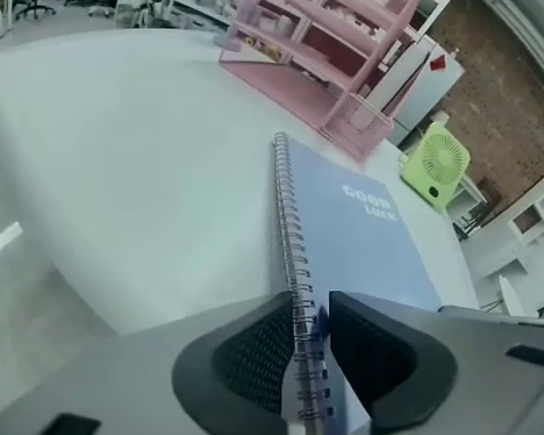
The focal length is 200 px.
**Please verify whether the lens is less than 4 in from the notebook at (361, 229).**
no

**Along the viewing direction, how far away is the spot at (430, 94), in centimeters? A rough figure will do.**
136 cm

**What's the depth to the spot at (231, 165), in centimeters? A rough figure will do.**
18 cm

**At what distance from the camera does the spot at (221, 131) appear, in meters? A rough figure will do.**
0.20 m

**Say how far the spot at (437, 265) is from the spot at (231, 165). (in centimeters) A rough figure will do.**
30 cm

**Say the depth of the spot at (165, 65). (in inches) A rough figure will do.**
9 in

